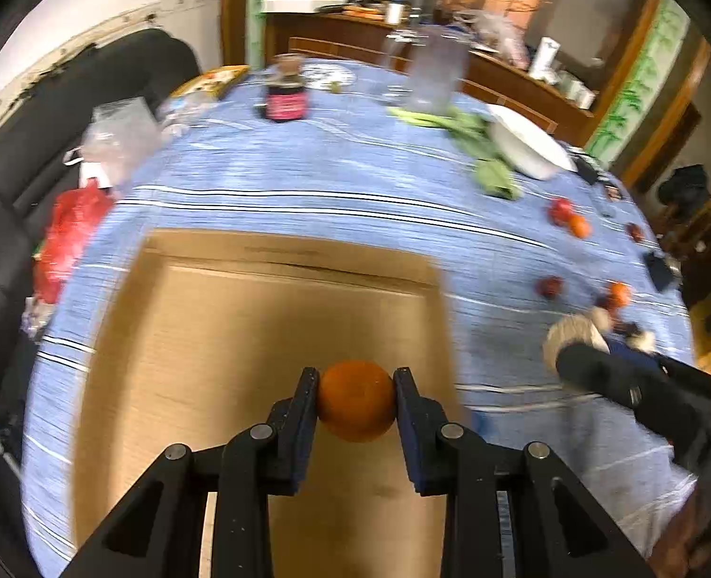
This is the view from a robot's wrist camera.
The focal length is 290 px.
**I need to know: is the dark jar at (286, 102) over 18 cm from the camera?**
yes

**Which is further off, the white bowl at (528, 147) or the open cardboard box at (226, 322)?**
white bowl

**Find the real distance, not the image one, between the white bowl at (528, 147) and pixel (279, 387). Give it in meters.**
0.382

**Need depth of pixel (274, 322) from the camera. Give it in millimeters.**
182

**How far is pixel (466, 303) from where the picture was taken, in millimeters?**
213

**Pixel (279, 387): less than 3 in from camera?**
no

